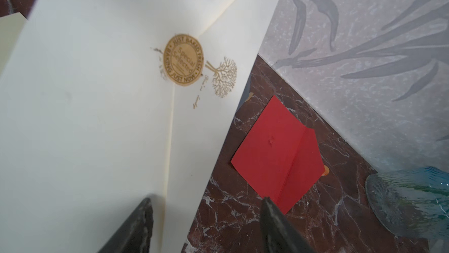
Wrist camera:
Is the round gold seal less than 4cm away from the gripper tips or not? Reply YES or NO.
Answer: NO
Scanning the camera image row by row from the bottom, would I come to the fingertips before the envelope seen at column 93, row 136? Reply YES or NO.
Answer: YES
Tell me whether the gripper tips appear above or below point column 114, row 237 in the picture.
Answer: above
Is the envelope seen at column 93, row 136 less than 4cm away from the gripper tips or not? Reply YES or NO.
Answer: NO
